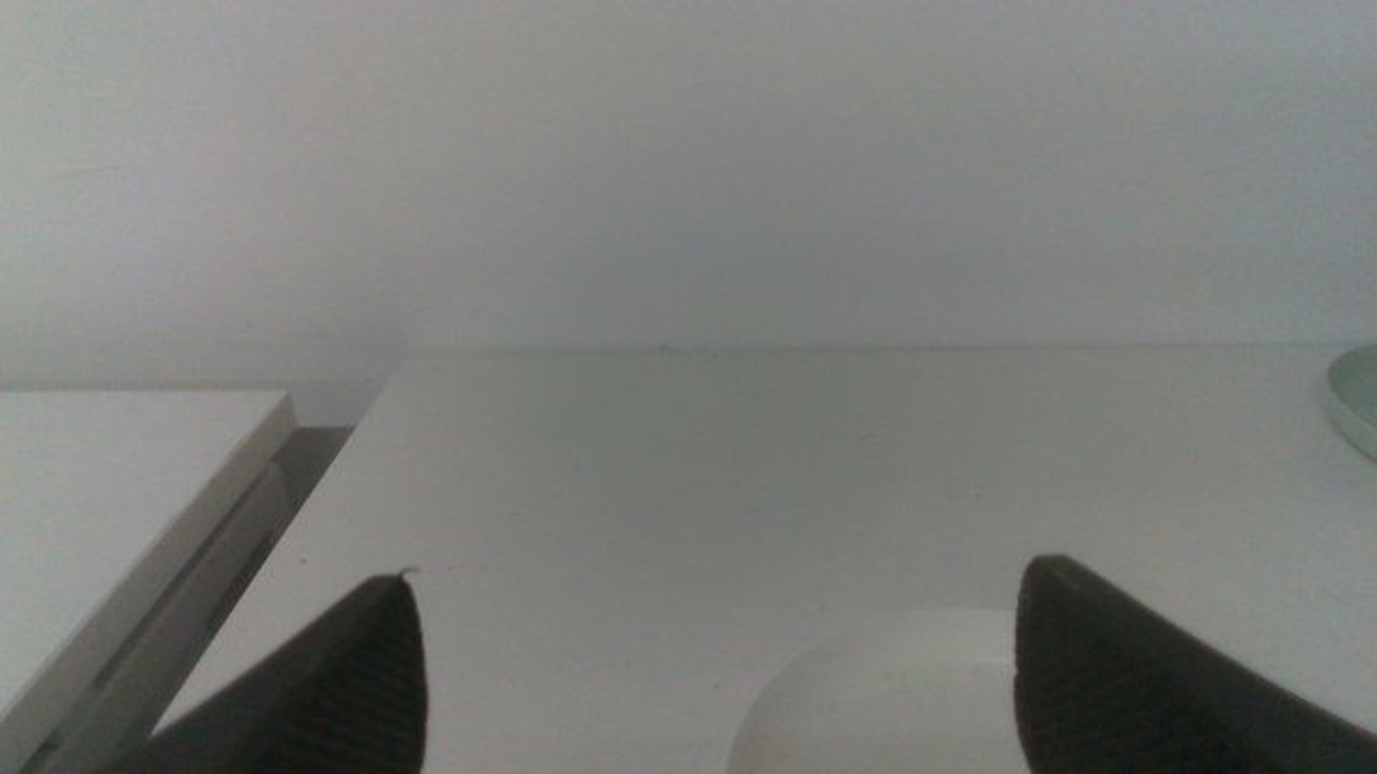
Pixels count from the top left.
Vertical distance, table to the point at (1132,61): 18 cm
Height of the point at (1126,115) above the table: 15 cm
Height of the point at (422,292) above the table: 5 cm
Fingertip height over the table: 19 cm
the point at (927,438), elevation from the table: 0 cm
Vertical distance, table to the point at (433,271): 6 cm
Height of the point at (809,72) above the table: 18 cm
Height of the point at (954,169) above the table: 12 cm
